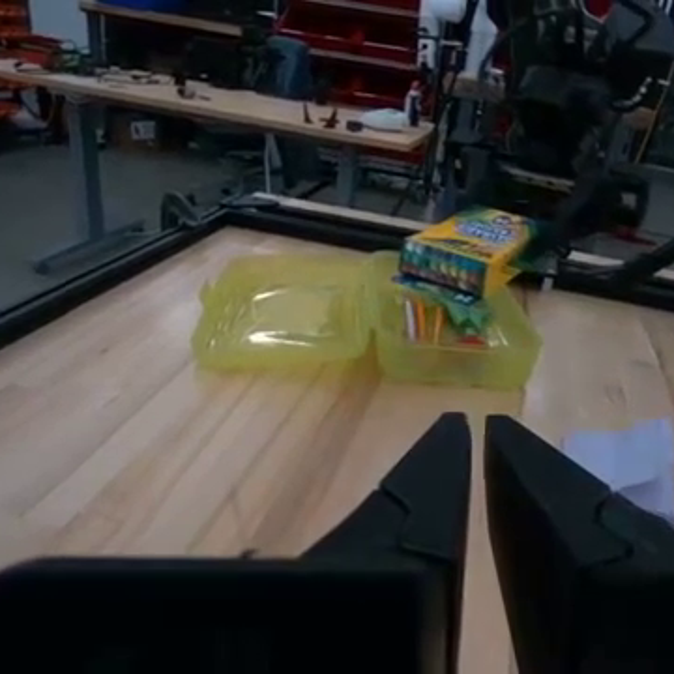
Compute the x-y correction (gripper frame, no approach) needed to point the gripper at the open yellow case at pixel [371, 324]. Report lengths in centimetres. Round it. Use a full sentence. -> To line the gripper up with the open yellow case at pixel [371, 324] in its own frame, it should move 6 cm left and 11 cm down.
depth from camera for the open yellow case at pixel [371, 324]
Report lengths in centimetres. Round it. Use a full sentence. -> From where the picture was taken, the open yellow case at pixel [371, 324] is about 53 cm away.
